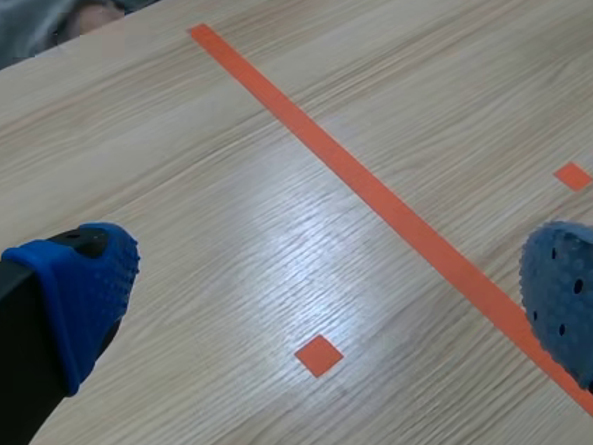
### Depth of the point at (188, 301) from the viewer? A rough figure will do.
14 inches

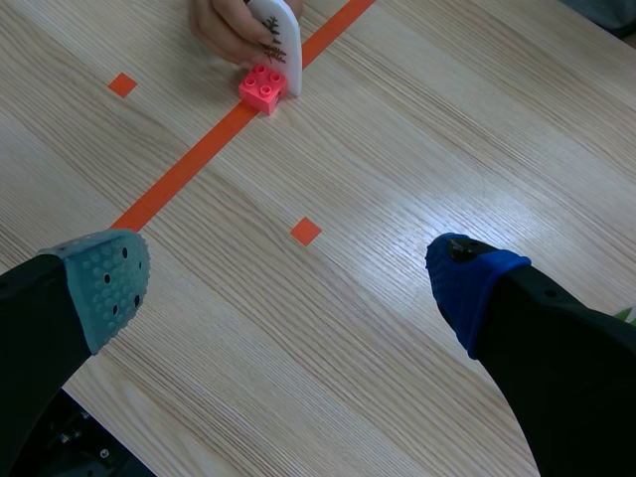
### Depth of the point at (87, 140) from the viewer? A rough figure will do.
13 inches

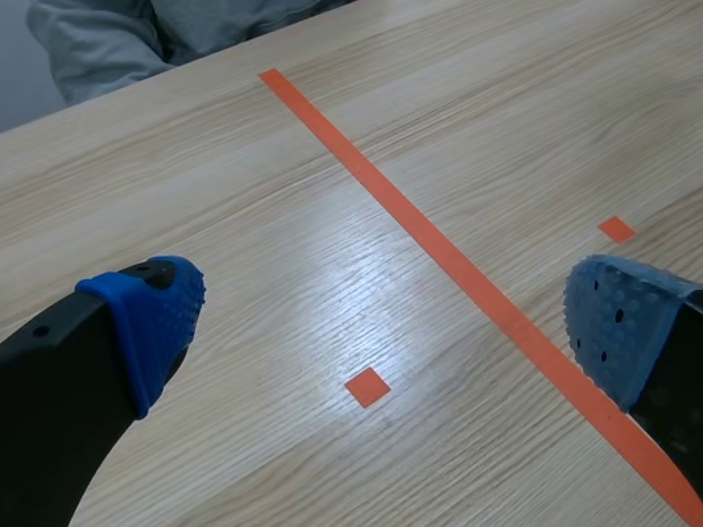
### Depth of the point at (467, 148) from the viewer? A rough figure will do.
17 inches

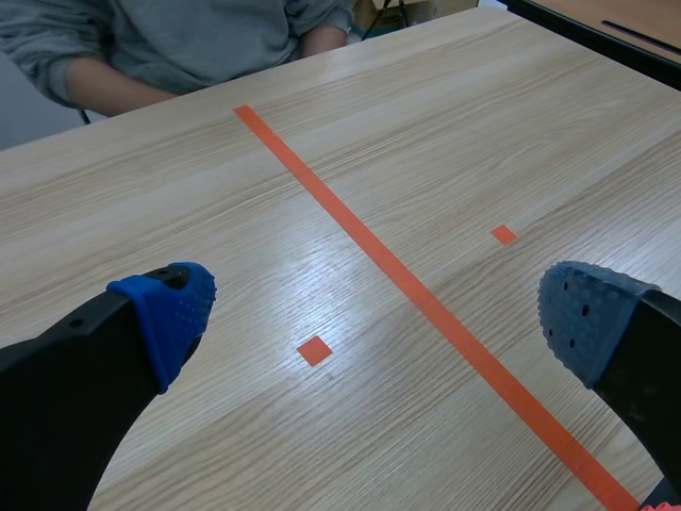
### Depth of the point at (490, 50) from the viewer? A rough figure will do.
24 inches

